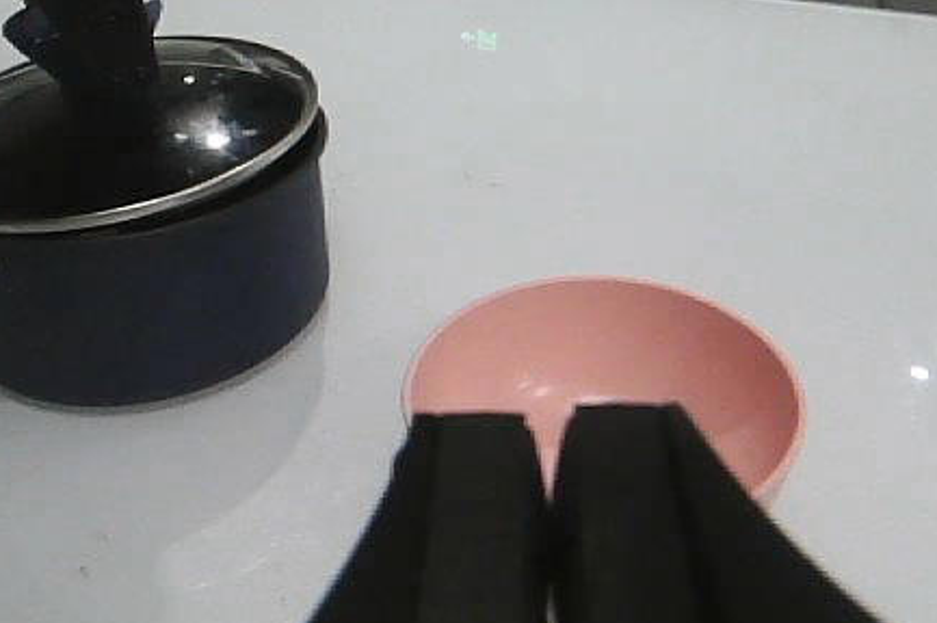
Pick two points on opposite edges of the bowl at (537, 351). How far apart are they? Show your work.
Physical size ≈ 13.2 cm
Edges: (412, 367), (802, 399)
Size in the image = √((802 - 412)² + (399 - 367)²) = 391 px
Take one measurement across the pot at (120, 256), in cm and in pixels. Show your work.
Physical size ≈ 12.1 cm
Edges: (80, 104), (85, 404)
Size in the image = √((85 - 80)² + (404 - 104)²) = 300 px
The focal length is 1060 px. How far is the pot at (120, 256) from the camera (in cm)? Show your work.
Distance = focal length · physical size / size in the image = 1060 · 12.1 / 300 = 42.8 cm
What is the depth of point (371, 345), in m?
0.474
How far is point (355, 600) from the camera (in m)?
0.081
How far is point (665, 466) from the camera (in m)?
0.098
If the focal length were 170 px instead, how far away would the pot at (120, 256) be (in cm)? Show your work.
Distance = focal length · physical size / size in the image = 170 · 12.1 / 300 = 6.9 cm
